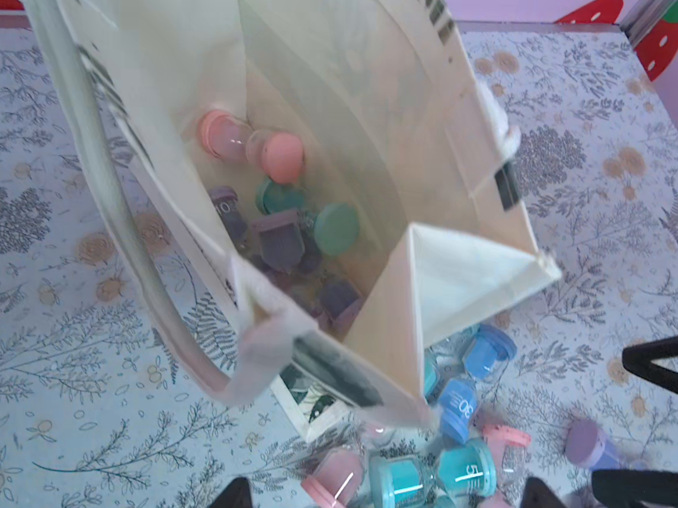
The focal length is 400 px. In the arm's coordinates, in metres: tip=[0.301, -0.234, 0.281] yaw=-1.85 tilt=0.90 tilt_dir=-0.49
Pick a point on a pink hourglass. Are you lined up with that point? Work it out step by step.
Pink hourglass: pixel (232, 139)
Going straight down, the gripper lands at: (311, 462)
Offset right in the image: about -0.097 m
Offset up in the image: about 0.266 m
Image right, in the arm's axes = (cos(yaw), sin(yaw)) = (cos(-1.85), sin(-1.85)) = (-0.276, -0.961)
Image up, in the arm's axes = (-sin(yaw), cos(yaw)) = (0.961, -0.276)
Move = offset right * image right + offset up * image up = -0.097 * (-0.276, -0.961) + 0.266 * (0.961, -0.276) = (0.282, 0.020) m
Goal = tip + move = (0.301, -0.234) + (0.282, 0.020) = (0.583, -0.214) m
Distance to move = sqrt(0.282^2 + 0.020^2) = 0.283 m
Lined up (within 0.02 m)? 0.283 >= 0.02, so no
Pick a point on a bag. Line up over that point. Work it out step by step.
Bag: pixel (329, 53)
Going straight down, the gripper lands at: (311, 462)
Offset right in the image: about -0.018 m, ignoring height (the point only appears right of the landing spot because of the viewpoint)
Offset up in the image: about 0.230 m
Image right, in the arm's axes = (cos(yaw), sin(yaw)) = (cos(-1.85), sin(-1.85)) = (-0.276, -0.961)
Image up, in the arm's axes = (-sin(yaw), cos(yaw)) = (0.961, -0.276)
Move = offset right * image right + offset up * image up = -0.018 * (-0.276, -0.961) + 0.230 * (0.961, -0.276) = (0.226, -0.046) m
Goal = tip + move = (0.301, -0.234) + (0.226, -0.046) = (0.527, -0.280) m
Distance to move = sqrt(0.226^2 + (-0.046)^2) = 0.231 m
Lined up before the move (within 0.02 m)? 0.231 >= 0.02, so no
